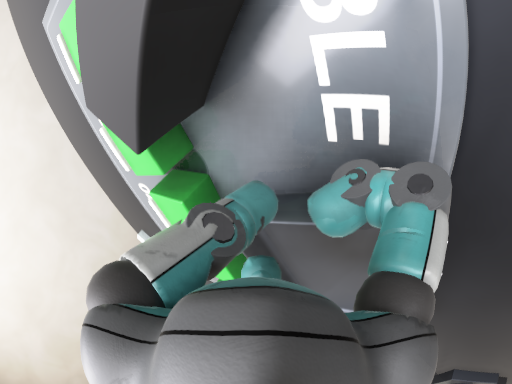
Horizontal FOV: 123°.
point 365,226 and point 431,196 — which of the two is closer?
point 431,196

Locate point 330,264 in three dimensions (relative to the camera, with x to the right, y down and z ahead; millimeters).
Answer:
(62, 60, 186)

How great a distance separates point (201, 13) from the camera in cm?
6.7

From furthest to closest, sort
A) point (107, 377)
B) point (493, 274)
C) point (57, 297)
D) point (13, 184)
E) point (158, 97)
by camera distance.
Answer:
1. point (57, 297)
2. point (13, 184)
3. point (493, 274)
4. point (158, 97)
5. point (107, 377)

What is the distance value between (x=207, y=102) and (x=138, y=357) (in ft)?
0.441

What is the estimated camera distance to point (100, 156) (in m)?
0.373

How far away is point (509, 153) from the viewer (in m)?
0.069

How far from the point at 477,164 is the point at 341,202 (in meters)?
0.085

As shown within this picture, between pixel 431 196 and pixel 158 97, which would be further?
pixel 158 97

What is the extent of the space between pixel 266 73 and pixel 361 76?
0.147 ft

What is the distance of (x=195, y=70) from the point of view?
9.7cm

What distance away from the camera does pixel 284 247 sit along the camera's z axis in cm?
20.4

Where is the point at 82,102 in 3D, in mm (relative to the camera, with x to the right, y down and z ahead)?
(-223, -115, 235)

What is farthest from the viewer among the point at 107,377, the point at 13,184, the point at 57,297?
the point at 57,297

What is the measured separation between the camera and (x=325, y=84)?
9.4 centimetres

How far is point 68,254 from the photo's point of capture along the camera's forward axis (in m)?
1.370

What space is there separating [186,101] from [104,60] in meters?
0.050

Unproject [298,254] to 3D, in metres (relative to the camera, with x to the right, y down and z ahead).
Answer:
(0.037, 0.054, 0.201)

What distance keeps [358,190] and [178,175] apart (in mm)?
162

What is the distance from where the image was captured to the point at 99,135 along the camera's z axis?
0.271 m

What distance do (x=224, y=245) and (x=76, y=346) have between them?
2.434 metres

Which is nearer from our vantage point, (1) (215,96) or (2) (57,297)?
(1) (215,96)

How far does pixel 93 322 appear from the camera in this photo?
40 mm
